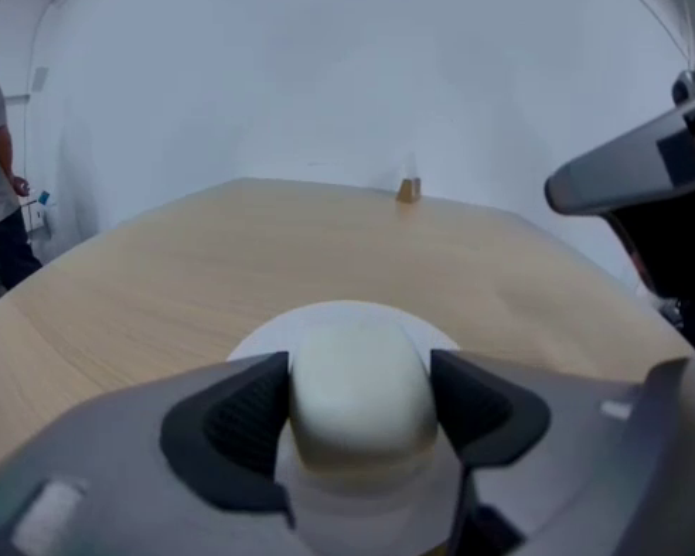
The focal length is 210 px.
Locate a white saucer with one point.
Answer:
[263,337]

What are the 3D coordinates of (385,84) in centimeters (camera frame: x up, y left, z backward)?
(53.4, -10.7, -44.5)

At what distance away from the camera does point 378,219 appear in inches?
15.17

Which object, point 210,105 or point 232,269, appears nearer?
point 232,269

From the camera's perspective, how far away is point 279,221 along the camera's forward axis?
13.16 inches

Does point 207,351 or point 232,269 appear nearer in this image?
point 207,351

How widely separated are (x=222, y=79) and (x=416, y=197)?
705 millimetres

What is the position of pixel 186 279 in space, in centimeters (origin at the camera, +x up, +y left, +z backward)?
(-0.5, 16.4, -18.9)

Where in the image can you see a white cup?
(360,422)

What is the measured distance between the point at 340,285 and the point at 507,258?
29.2 cm

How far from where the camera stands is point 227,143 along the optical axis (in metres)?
0.550

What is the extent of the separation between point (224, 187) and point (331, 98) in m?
0.392

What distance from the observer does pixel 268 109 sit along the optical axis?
49.4 centimetres

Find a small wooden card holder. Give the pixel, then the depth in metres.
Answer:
[408,190], 0.506 metres

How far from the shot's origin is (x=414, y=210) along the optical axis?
1.541 ft

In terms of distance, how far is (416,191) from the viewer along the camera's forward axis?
551mm

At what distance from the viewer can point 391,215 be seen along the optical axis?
41.4cm

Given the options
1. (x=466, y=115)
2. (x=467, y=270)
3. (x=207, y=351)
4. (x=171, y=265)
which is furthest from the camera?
(x=466, y=115)

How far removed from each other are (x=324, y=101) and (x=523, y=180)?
68.7cm

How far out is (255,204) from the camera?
396mm
